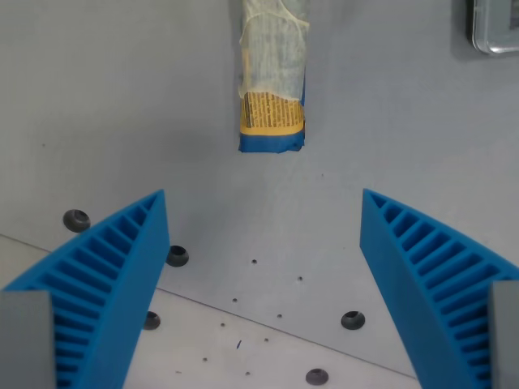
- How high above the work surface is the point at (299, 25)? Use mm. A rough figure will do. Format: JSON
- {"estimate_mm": 29}
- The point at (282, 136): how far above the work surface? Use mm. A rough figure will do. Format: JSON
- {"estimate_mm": 24}
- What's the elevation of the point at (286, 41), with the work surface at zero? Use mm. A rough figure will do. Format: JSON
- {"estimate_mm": 29}
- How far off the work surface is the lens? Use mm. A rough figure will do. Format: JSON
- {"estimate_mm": 292}
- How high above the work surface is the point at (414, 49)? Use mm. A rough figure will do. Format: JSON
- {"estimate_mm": 0}
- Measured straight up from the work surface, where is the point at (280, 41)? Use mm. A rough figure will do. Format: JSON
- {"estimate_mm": 29}
